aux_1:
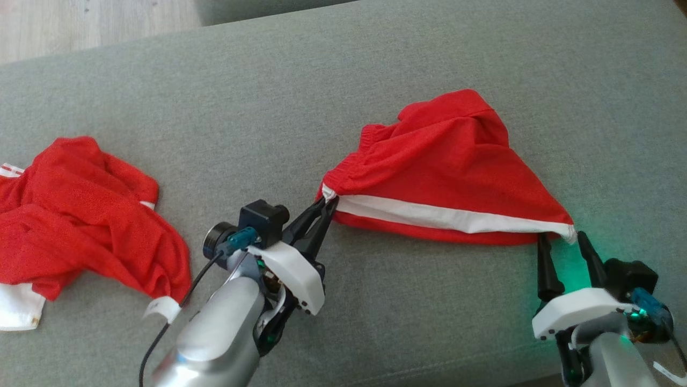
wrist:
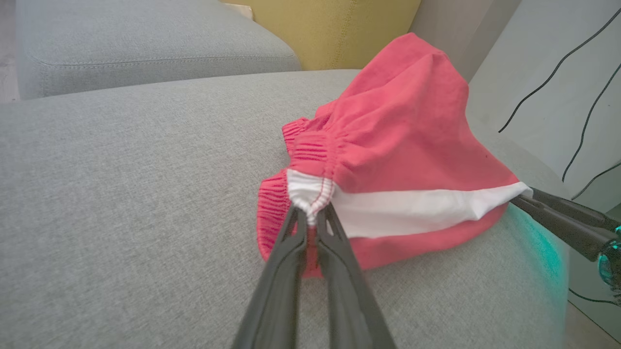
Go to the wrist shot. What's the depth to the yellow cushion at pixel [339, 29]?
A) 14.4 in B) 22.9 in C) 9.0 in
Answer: B
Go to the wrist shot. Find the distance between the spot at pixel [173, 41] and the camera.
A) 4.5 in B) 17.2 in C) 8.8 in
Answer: B
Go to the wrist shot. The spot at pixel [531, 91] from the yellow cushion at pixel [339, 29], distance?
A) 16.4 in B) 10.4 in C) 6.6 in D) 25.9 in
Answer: D
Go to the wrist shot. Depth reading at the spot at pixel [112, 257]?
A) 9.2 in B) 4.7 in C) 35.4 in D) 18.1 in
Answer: B
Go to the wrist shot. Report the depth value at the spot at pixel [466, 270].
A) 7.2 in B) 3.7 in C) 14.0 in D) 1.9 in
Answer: A
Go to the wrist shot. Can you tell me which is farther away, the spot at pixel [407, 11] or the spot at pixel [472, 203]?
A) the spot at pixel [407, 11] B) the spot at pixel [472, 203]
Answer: A
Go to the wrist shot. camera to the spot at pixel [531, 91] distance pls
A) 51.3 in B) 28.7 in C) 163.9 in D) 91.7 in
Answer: B
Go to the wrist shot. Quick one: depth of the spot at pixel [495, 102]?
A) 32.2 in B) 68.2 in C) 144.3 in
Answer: A
